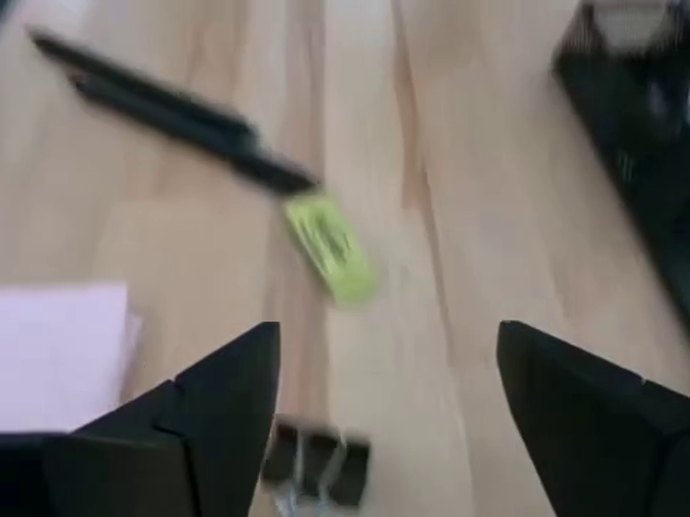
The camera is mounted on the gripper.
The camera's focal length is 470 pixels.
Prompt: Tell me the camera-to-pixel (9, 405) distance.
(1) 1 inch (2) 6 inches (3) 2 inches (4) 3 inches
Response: 2

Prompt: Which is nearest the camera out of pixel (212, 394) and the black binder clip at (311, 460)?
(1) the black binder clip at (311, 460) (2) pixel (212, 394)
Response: 2

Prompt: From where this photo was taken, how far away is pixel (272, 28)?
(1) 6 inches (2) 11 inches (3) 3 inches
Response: 2

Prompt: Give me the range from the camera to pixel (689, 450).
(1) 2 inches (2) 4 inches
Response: 1

